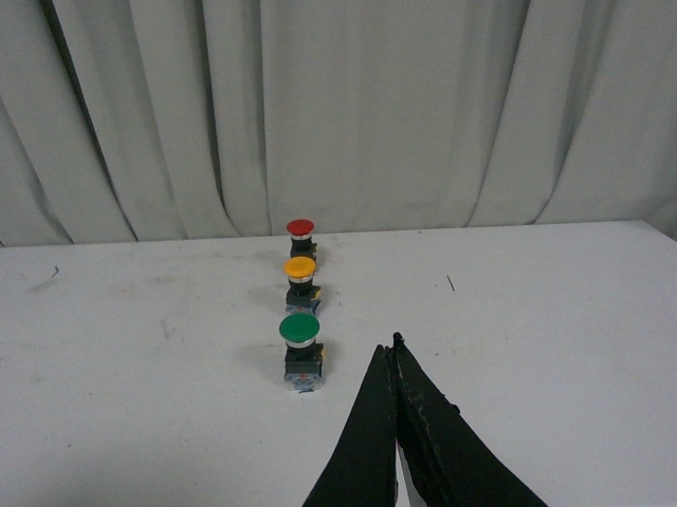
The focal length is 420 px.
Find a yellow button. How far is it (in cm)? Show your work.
Location: (299, 266)
Edges: (285, 267), (315, 267)
Span in the image = 315 − 285 = 30 px
Real span ≈ 3.6 cm
Distance = focal length × real span / span in the image = 420 × 3.6 / 30 = 50.4 cm
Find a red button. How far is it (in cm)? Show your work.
Location: (299, 227)
Edges: (287, 227), (313, 227)
Span in the image = 313 − 287 = 26 px
Real span ≈ 3.6 cm
Distance = focal length × real span / span in the image = 420 × 3.6 / 26 = 58.2 cm
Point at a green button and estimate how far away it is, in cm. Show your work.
Location: (299, 327)
Edges: (279, 327), (318, 327)
Span in the image = 318 − 279 = 39 px
Real span ≈ 3.6 cm
Distance = focal length × real span / span in the image = 420 × 3.6 / 39 = 38.8 cm
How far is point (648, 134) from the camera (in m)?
0.62
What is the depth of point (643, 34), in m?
0.54
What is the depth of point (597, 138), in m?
0.62
